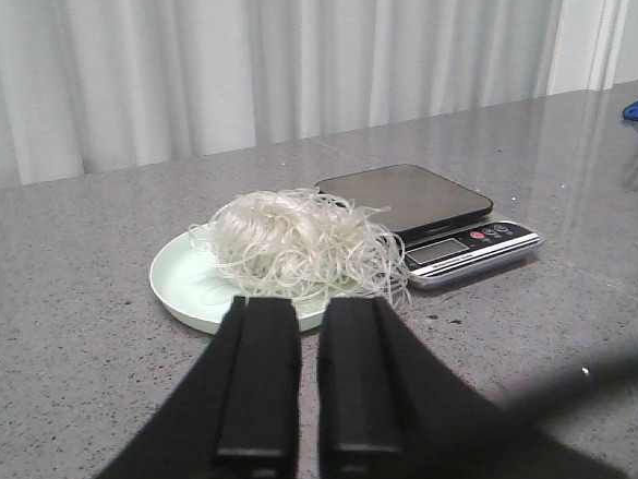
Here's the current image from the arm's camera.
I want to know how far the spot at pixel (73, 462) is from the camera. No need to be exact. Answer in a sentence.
It's 301 millimeters away.

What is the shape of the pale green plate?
The pale green plate is round.

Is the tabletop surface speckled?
Yes, the tabletop surface is speckled.

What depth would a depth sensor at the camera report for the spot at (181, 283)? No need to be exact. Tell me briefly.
Somewhere near 454 millimeters.

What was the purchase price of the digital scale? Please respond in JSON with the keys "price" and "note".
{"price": null, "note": "The purchase price of the scale cannot be determined from the photo."}

